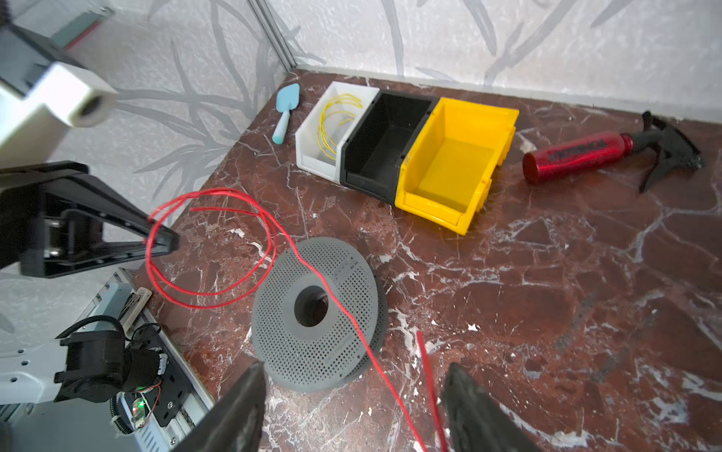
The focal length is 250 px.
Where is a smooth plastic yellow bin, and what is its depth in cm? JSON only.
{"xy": [462, 143], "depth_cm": 46.1}
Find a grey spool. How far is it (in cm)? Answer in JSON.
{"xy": [309, 347], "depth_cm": 34.2}
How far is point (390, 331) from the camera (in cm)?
38.0
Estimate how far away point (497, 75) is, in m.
0.50
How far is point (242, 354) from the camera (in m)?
0.45
